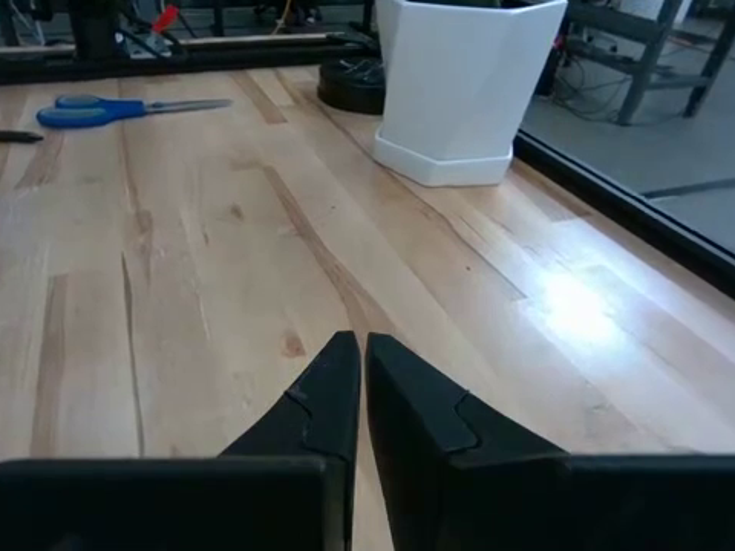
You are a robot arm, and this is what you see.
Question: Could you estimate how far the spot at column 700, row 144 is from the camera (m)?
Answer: 2.550 m

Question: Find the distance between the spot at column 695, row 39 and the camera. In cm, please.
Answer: 352.3 cm

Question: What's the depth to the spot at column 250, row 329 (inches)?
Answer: 10.5 in

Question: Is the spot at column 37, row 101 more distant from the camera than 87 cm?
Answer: no

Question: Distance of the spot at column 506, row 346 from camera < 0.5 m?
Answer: yes

